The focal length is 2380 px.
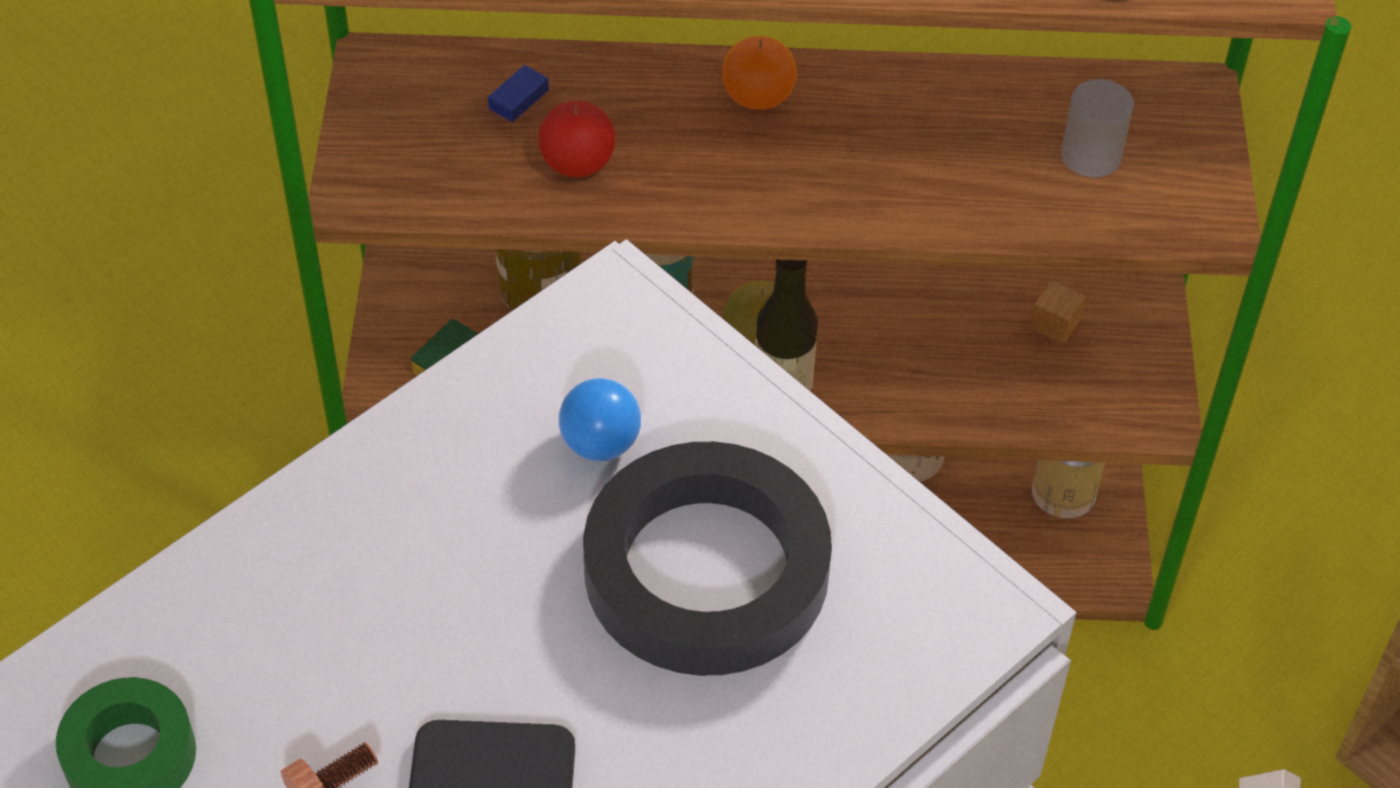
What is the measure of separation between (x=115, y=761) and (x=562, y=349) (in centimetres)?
30.0

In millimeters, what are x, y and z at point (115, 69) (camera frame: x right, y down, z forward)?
(-778, -432, 3171)

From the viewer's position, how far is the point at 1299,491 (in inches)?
109.42

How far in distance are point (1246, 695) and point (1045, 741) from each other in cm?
152.6

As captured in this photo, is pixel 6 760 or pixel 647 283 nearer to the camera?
pixel 6 760

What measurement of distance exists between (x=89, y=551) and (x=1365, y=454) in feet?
4.88

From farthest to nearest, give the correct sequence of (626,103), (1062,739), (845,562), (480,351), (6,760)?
(1062,739) > (626,103) > (480,351) > (845,562) > (6,760)

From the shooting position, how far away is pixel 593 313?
1208 millimetres

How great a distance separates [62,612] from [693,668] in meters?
1.74

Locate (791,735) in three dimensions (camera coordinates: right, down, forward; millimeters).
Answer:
(41, 152, 1061)

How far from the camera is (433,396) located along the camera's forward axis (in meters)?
1.17

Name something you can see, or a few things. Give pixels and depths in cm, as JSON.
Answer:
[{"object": "bolt", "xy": [331, 772], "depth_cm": 102.5}, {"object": "ball", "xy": [599, 419], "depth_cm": 112.2}]

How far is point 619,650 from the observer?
1087mm

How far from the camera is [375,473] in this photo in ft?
3.76

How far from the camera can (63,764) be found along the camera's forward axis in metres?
1.03

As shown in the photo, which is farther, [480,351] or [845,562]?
[480,351]

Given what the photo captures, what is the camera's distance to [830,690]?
1076 millimetres

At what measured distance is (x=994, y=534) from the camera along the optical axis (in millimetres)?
2714
